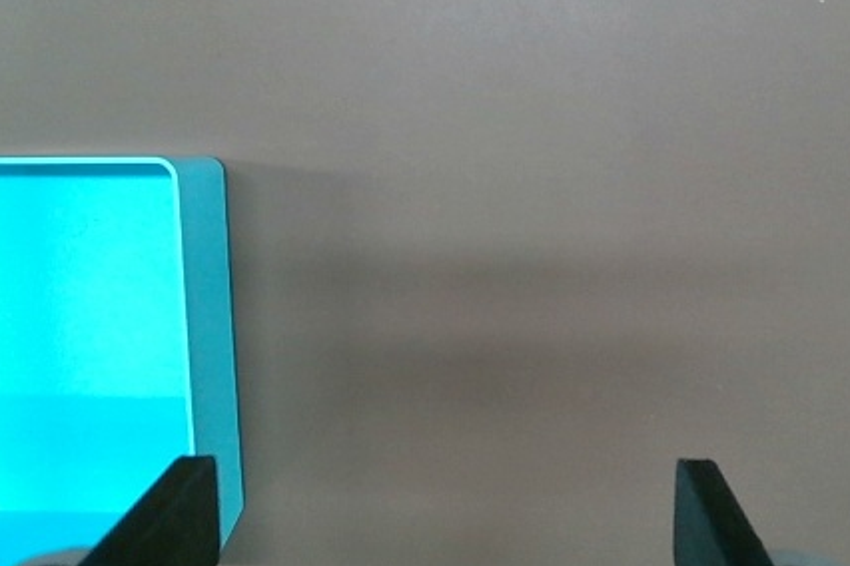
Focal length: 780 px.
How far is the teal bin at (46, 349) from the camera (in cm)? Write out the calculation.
Real span: about 31.5 cm
Opposite edges: (41, 157), (51, 552)
Span in pixels = sqrt((51 - 41)^2 + (552 - 157)^2) = 395 px
Distance = focal length * real span / span in pixels = 780 * 31.5 / 395 = 62.2 cm
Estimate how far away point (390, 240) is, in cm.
60.7
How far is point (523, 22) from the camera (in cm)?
57.8
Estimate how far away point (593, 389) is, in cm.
62.0
